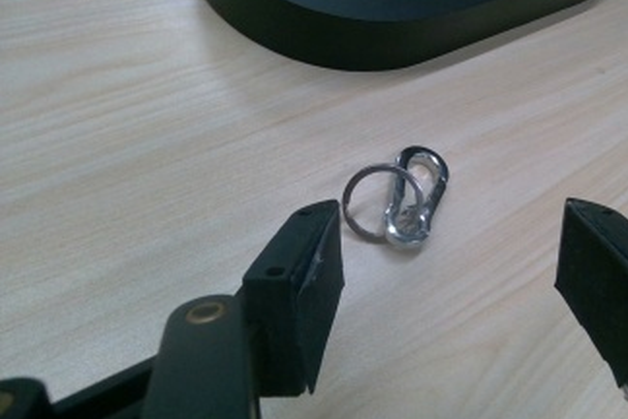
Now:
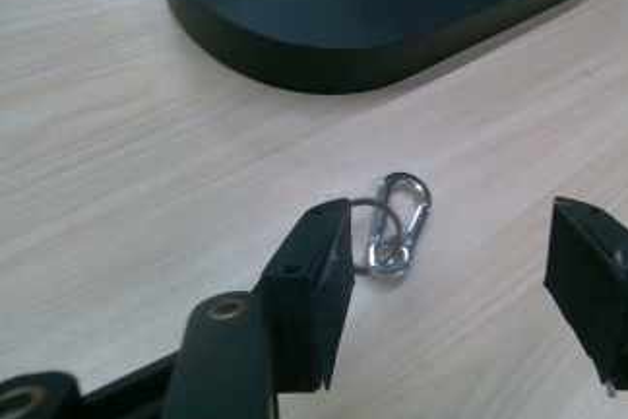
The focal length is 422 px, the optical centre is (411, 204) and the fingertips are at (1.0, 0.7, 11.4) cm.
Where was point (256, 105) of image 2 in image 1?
[275, 75]
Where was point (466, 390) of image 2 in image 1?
[483, 365]
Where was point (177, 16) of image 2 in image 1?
out of view
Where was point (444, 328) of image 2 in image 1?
[461, 301]
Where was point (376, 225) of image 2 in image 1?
[395, 194]
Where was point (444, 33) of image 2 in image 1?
[464, 17]
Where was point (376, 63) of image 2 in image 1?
[397, 39]
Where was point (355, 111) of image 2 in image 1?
[373, 88]
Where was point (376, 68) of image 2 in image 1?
[394, 47]
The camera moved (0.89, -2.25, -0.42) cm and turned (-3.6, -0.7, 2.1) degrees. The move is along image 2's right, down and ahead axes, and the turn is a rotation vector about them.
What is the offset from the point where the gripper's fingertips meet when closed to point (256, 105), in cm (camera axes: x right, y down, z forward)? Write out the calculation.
Same point in image 1: (275, 75)
Lens distortion: small
Without the rotation = (275, 75) rotated by (3.6, 0.7, -2.1) degrees = (273, 51)
Parallax in y = 51 - 105 = -54 px
Pixels from centre = 51 - 204 = -153 px
Depth = (focal length * move down - pixels from centre * move ahead) / parallax = (422 * (-2.25) - (-153) * (-0.42)) / (-54) = (-949.5 - 64.26) / (-54) = -1013.76 / (-54) = 18.8 cm
Right of the camera = (x - centre x) * depth / focal length = (256 - 411) * 18.8 / 422 = -6.9 cm
Down from the camera = (y - centre y) * depth / focal length = (105 - 204) * 18.8 / 422 = -4.4 cm
Offset = (right, down, depth) - fingertips = (-6.9, -4.4, 18.8) - (1.0, 0.7, 11.4) = (-7.9, -5.1, 7.4) cm
Between the fingers? no
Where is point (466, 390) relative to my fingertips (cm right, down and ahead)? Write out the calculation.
Same point in image 1: (483, 365)
Lens distortion: small
Without the rotation = (483, 365) rotated by (3.6, 0.7, -2.1) degrees = (492, 333)
Parallax in y = 333 - 390 = -57 px
Pixels from centre = 333 - 204 = 129 px
Depth = (focal length * move down - pixels from centre * move ahead) / parallax = (422 * (-2.25) - 129 * (-0.42)) / (-57) = (-949.5 - (-54.18)) / (-57) = -895.32 / (-57) = 15.7 cm
Right of the camera = (x - centre x) * depth / focal length = (466 - 411) * 15.7 / 422 = 2.0 cm
Down from the camera = (y - centre y) * depth / focal length = (390 - 204) * 15.7 / 422 = 6.9 cm
Offset = (right, down, depth) - fingertips = (2.0, 6.9, 15.7) - (1.0, 0.7, 11.4) = (1.0, 6.2, 4.3) cm
Between the fingers? no
